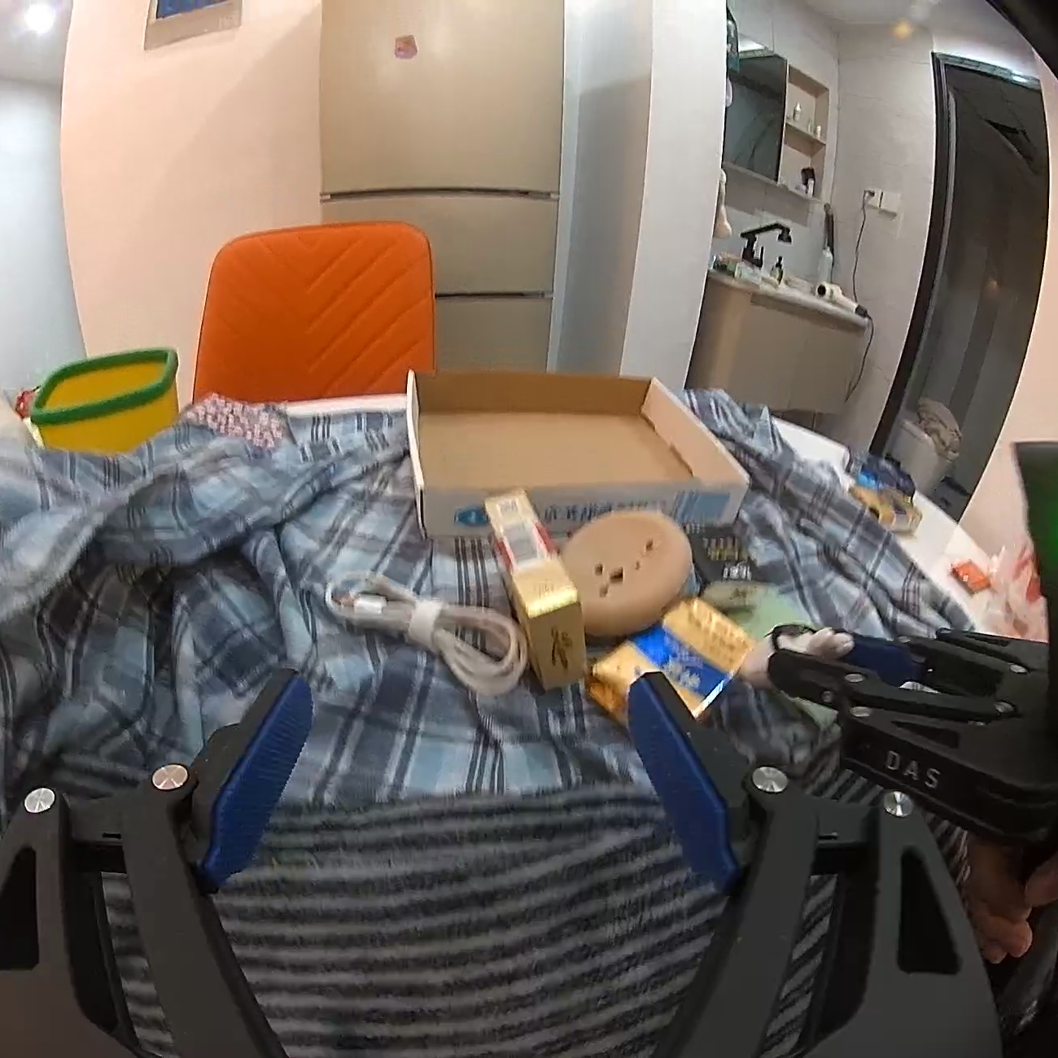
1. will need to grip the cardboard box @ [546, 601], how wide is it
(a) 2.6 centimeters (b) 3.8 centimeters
a
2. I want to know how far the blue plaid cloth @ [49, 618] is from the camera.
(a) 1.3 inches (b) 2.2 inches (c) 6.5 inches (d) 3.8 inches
c
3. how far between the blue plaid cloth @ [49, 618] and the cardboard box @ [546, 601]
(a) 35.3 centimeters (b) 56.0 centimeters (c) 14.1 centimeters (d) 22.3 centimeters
d
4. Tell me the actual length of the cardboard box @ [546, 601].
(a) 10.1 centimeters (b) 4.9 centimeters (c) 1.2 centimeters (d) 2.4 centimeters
a
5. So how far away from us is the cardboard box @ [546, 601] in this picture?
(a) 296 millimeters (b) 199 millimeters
b
